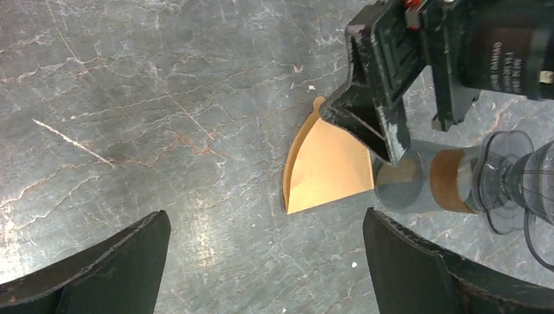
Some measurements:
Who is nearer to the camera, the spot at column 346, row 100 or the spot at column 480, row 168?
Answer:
The spot at column 346, row 100, by the look of it.
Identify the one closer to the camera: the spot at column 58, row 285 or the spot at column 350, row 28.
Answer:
Pretty sure it's the spot at column 58, row 285.
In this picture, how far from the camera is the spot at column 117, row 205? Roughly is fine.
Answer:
Looks like 306 mm.
